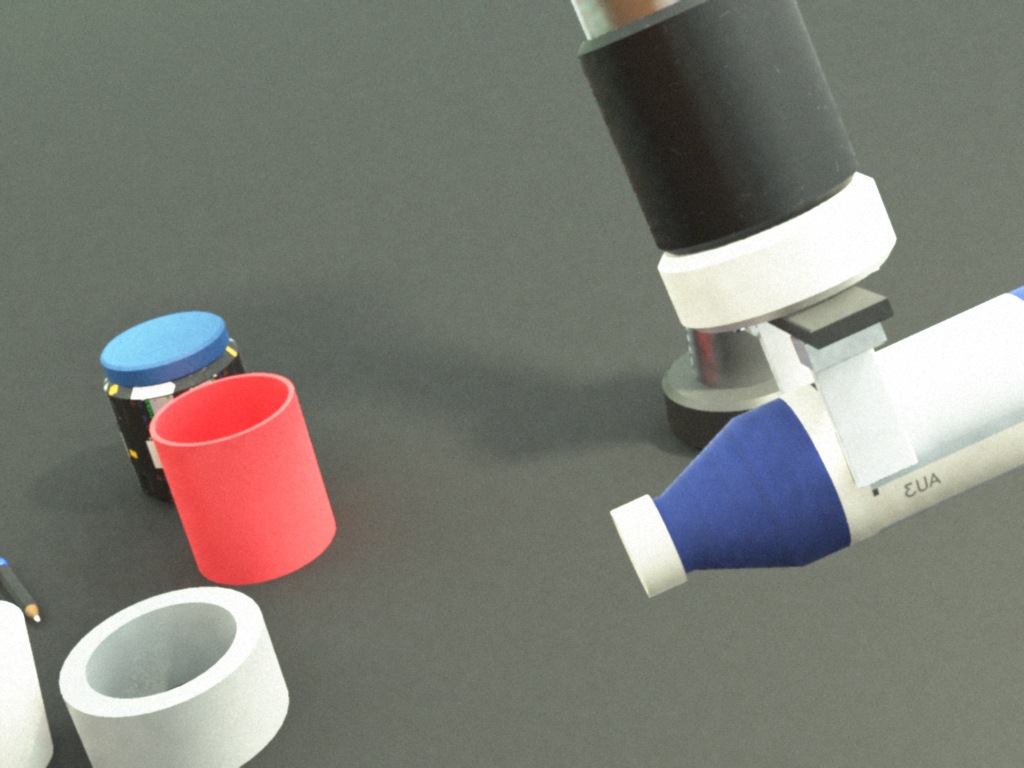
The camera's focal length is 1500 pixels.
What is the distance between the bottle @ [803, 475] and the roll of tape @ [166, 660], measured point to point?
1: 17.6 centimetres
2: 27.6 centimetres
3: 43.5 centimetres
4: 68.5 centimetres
3

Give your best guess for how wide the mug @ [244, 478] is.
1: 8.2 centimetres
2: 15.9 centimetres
1

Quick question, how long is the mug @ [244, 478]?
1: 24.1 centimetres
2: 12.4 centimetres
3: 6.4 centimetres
2

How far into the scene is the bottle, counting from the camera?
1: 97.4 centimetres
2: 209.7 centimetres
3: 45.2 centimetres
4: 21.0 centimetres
3

